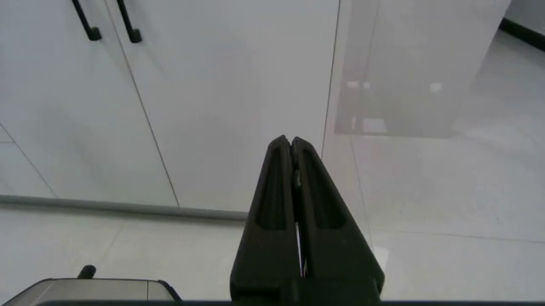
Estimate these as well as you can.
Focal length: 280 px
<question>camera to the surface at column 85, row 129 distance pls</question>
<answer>65.0 centimeters</answer>
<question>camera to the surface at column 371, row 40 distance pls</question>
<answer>104.2 centimeters</answer>
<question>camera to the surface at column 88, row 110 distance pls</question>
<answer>61.4 centimeters</answer>
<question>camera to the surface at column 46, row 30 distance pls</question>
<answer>50.5 centimeters</answer>
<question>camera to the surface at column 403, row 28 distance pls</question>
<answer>100.7 centimeters</answer>
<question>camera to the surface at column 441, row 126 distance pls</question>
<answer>122.9 centimeters</answer>
